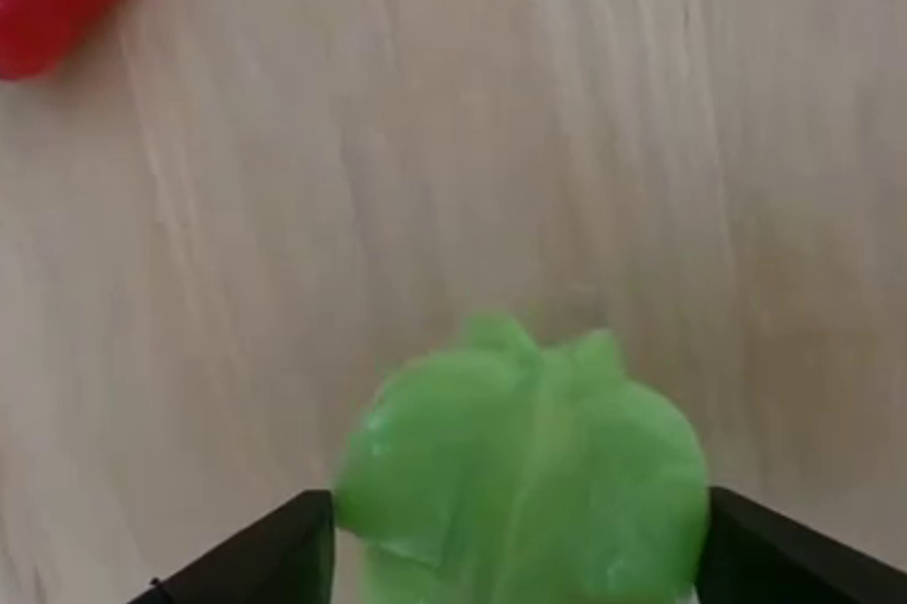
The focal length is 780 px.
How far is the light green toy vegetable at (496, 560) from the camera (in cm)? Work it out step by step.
Real size: about 4.7 cm
Edges: (367, 595), (708, 503)
Apparent size = sqrt((708 - 367)^2 + (595 - 503)^2) = 353 px
Depth = focal length * real size / apparent size = 780 * 4.7 / 353 = 10.4 cm
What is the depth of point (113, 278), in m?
0.139
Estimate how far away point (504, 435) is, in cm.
10.1
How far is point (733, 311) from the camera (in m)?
0.122
